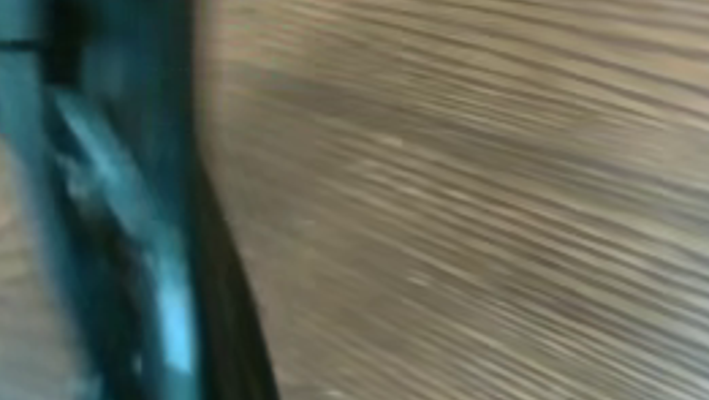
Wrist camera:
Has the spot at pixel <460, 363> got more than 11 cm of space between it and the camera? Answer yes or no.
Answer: yes
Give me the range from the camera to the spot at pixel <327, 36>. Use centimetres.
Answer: about 32 cm
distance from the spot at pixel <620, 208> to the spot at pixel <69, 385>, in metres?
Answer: about 0.21 m
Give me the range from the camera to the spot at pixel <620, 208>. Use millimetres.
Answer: about 231 mm
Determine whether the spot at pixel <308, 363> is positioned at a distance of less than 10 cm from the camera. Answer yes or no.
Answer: no
